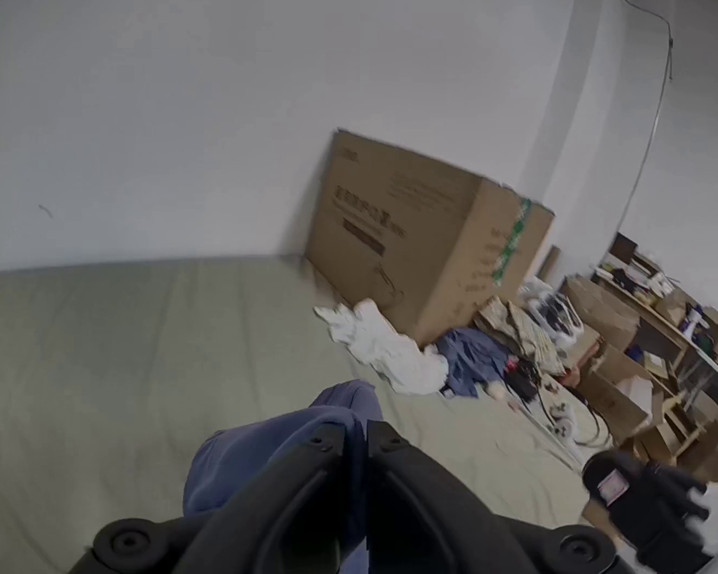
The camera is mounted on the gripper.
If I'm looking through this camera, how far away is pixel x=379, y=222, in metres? About 0.857 m from the camera.
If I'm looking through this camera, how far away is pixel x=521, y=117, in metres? About 1.491 m from the camera.
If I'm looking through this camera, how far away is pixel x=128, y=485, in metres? About 0.298 m from the camera.
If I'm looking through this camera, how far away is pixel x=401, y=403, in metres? About 0.635 m from the camera.
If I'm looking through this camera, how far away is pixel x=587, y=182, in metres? About 2.100 m from the camera.
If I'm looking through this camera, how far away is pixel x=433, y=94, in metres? About 1.112 m from the camera.
